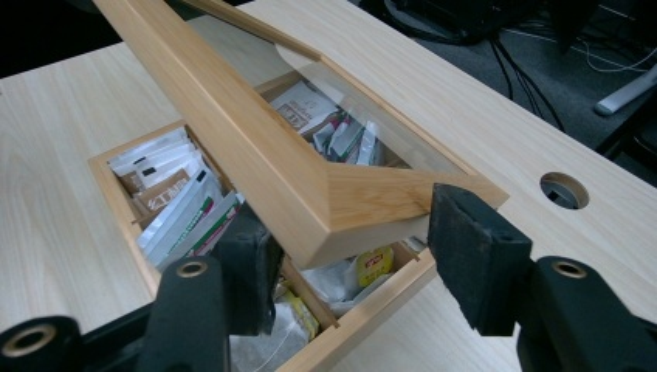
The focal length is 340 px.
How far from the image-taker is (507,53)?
163.1 cm

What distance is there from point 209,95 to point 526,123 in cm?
43.9

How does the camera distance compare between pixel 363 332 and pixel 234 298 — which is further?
pixel 363 332

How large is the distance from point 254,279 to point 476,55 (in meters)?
1.851

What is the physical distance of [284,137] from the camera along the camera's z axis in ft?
0.308

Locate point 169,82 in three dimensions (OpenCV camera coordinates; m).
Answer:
(-0.052, -0.034, 0.110)

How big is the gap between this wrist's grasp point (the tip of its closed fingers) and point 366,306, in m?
0.115

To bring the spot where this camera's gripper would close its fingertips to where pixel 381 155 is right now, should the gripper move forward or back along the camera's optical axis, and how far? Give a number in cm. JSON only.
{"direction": "forward", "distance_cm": 16.9}

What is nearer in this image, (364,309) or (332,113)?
(364,309)

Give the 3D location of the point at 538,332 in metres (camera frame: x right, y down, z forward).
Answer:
(0.041, 0.029, 0.066)

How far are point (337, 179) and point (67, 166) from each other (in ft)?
1.267

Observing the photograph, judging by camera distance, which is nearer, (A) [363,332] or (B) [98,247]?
(A) [363,332]

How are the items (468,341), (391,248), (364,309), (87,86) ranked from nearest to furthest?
1. (364,309)
2. (391,248)
3. (468,341)
4. (87,86)

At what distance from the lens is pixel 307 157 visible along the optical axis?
0.091 meters

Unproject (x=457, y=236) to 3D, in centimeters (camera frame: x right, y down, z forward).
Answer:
(3.2, 1.2, 8.2)

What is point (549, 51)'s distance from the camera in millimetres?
1679

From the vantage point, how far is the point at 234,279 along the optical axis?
73 mm

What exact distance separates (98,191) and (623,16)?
2.355 m

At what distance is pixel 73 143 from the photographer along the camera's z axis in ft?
1.232

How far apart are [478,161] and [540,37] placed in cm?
182.7

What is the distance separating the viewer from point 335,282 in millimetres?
233

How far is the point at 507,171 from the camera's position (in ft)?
1.227

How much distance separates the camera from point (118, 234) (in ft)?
1.017

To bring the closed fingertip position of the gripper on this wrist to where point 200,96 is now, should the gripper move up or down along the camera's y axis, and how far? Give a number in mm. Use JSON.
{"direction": "up", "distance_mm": 32}

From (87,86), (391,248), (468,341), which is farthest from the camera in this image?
(87,86)

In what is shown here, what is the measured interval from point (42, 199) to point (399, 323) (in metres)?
0.358

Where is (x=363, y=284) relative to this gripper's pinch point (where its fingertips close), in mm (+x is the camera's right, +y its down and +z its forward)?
(16, 62, 121)
